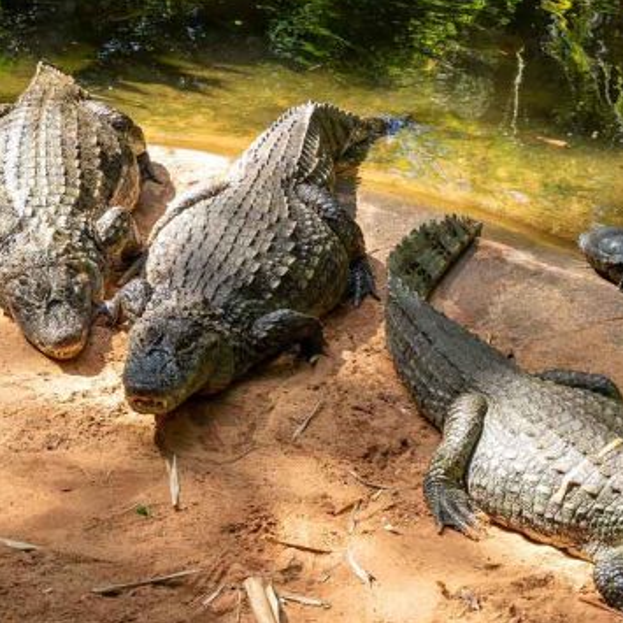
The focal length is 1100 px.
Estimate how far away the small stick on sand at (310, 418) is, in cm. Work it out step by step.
Edge pixels: (323, 400), (290, 441)
Physical size ≈ 24.0 cm
Size in pixels = √((323 - 290)² + (441 - 400)²) = 53 px
Distance = focal length · physical size / size in pixels = 1100 · 24.0 / 53 = 498.1 cm
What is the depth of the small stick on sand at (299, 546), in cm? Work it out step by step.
Edge pixels: (266, 539), (332, 552)
Physical size ≈ 25.9 cm
Size in pixels = √((332 - 266)² + (552 - 539)²) = 67 px
Distance = focal length · physical size / size in pixels = 1100 · 25.9 / 67 = 425.2 cm
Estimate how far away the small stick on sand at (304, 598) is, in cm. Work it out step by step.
Edge pixels: (278, 595), (329, 605)
Physical size ≈ 18.5 cm
Size in pixels = √((329 - 278)² + (605 - 595)²) = 52 px
Distance = focal length · physical size / size in pixels = 1100 · 18.5 / 52 = 391.3 cm
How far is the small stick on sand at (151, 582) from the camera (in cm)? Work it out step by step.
Edge pixels: (93, 594), (199, 572)
Physical size ≈ 37.9 cm
Size in pixels = √((199 - 93)² + (594 - 572)²) = 108 px
Distance = focal length · physical size / size in pixels = 1100 · 37.9 / 108 = 386.0 cm
